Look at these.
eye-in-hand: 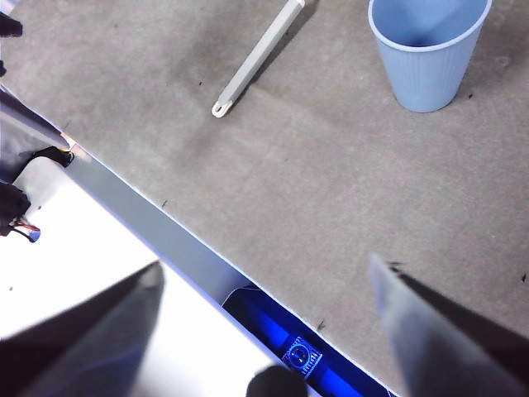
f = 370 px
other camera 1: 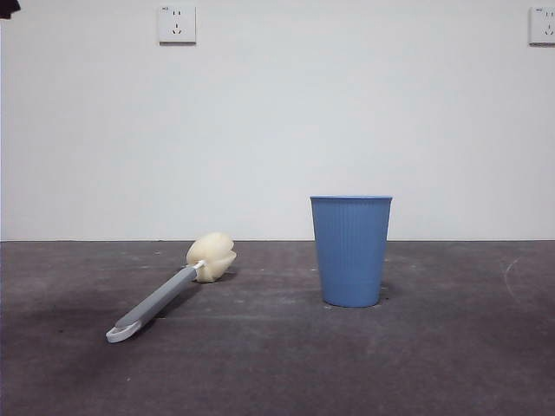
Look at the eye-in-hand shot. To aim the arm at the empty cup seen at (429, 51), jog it 0.110 m to the right and 0.073 m up.
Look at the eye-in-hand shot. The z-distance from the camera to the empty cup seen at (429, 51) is 0.259 m.
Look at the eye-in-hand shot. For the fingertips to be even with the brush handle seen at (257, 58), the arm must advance 0.346 m.
